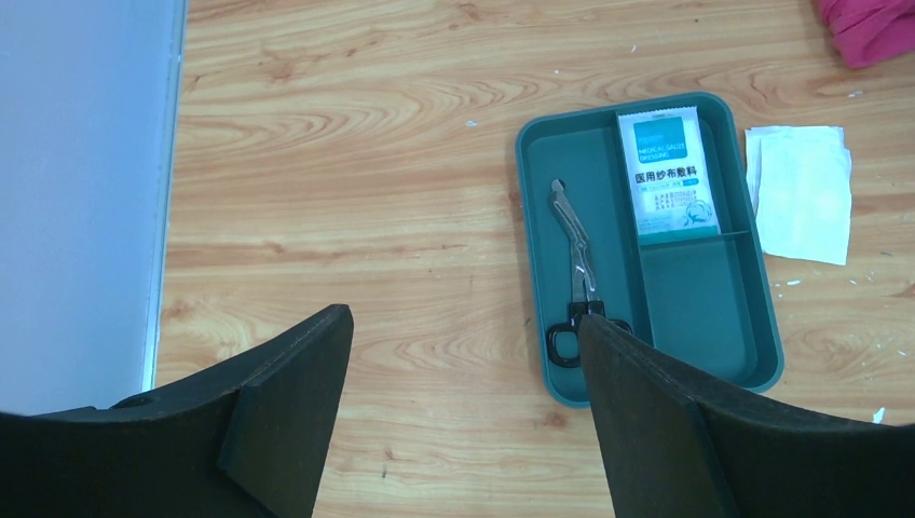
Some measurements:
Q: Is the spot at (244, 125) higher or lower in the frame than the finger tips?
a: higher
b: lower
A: a
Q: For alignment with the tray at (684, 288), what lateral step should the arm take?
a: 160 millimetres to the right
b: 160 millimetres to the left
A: a
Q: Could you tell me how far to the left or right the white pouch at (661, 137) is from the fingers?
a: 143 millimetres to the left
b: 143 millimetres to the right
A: b
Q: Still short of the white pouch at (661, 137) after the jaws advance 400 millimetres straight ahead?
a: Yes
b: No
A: b
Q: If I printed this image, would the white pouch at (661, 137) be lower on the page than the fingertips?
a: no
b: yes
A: a
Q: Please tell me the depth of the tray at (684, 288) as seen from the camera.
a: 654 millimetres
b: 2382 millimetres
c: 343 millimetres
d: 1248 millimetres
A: c
